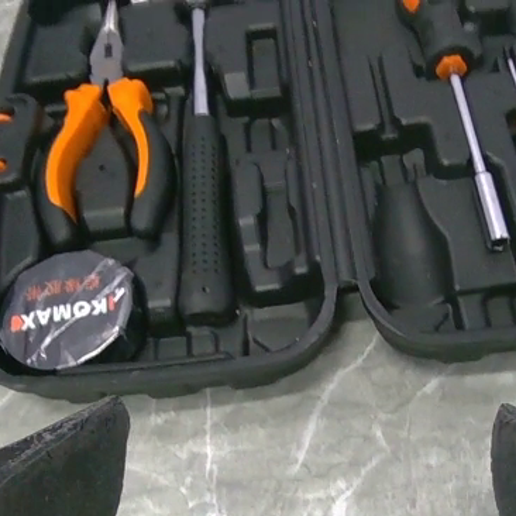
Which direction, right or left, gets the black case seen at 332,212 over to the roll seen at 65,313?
left

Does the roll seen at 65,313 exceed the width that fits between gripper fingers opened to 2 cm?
yes

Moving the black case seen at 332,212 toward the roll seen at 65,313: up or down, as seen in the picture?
down

